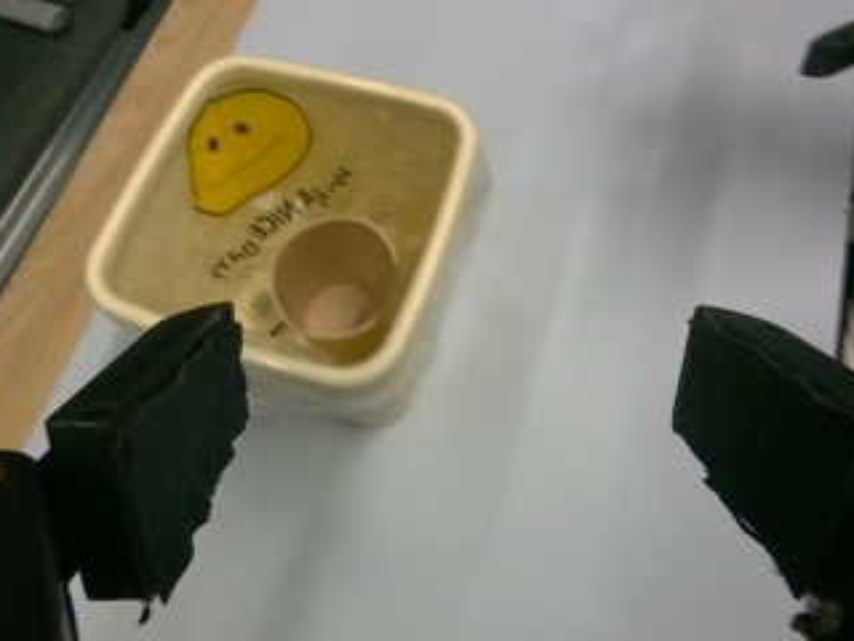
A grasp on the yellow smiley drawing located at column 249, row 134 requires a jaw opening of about 71 mm.
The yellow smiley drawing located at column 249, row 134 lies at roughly 343 mm from the camera.
